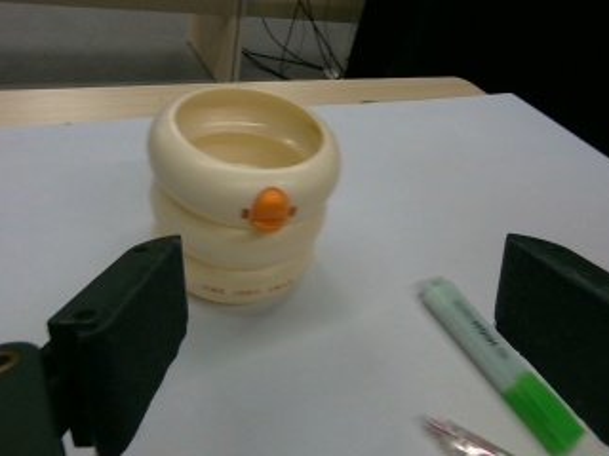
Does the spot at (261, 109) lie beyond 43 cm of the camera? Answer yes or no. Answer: No
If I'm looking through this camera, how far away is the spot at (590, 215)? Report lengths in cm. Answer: 41.9 cm
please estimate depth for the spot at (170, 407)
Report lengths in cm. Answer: 20.3 cm
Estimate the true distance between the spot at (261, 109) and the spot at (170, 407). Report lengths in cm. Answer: 16.9 cm
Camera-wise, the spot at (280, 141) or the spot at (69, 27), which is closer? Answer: The spot at (280, 141)
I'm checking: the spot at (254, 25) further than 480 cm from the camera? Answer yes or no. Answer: No
